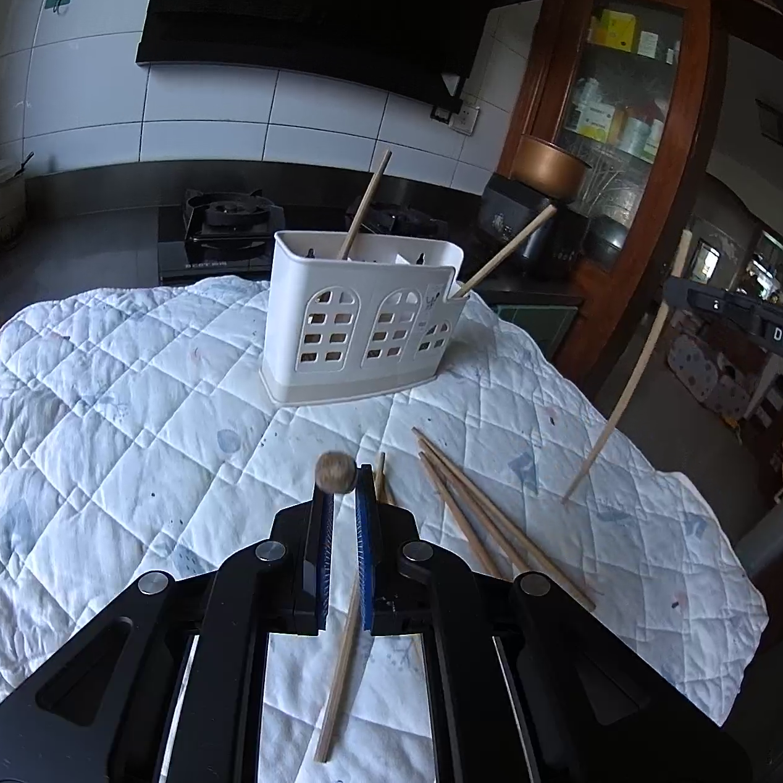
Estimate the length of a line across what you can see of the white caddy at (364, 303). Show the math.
True span ≈ 15.5 cm
Endpoints: (360, 397), (368, 234)
Span in pixels = √((368 - 360)² + (397 - 234)²) = 163 px
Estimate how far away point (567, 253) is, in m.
0.904
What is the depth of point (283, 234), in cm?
29.0
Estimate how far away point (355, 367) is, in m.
0.345
